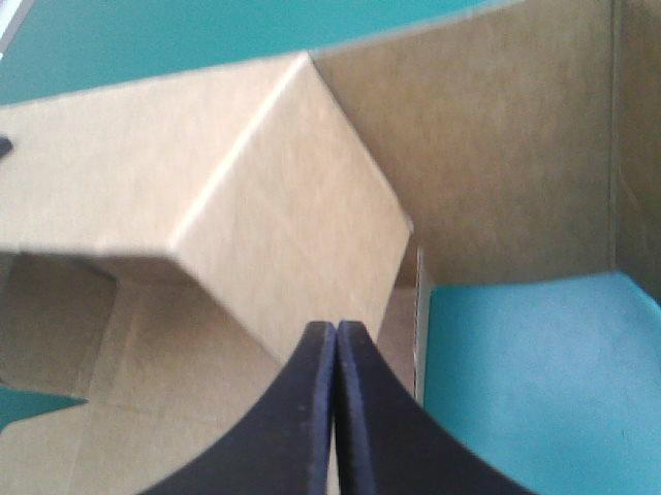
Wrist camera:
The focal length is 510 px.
What's the distance from the claw tips to the box seen at (270,206)? Roughly is fine.

The box seen at (270,206) is 0.08 metres away.

